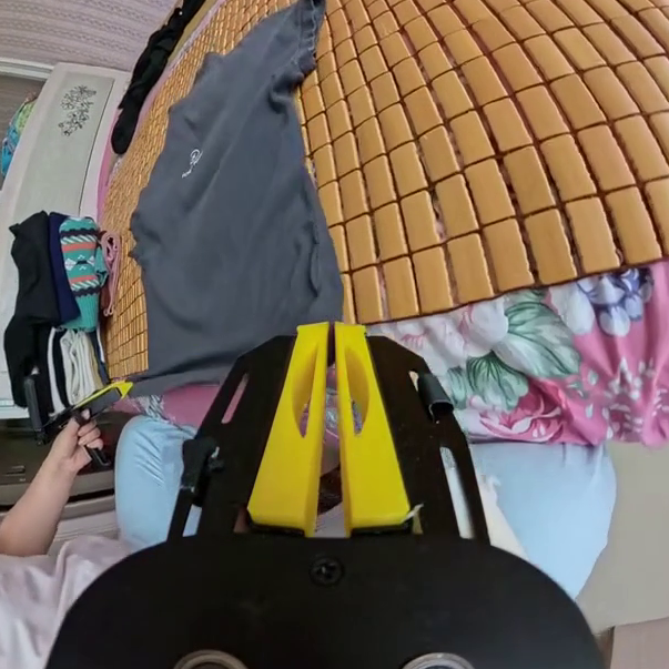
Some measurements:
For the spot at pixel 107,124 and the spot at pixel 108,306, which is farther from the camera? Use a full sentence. Looking at the spot at pixel 107,124 and the spot at pixel 108,306, the one further back is the spot at pixel 107,124.
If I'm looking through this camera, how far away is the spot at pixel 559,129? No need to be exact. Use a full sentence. Relative to the camera, the spot at pixel 559,129 sits at a depth of 13 centimetres.
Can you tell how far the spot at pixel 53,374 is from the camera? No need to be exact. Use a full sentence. The z-distance from the camera to the spot at pixel 53,374 is 75 centimetres.
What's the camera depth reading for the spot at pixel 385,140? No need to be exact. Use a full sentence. The spot at pixel 385,140 sits 22 centimetres from the camera.
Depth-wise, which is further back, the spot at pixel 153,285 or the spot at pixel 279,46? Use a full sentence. Of the spot at pixel 153,285 and the spot at pixel 279,46, the more remote from the camera is the spot at pixel 153,285.
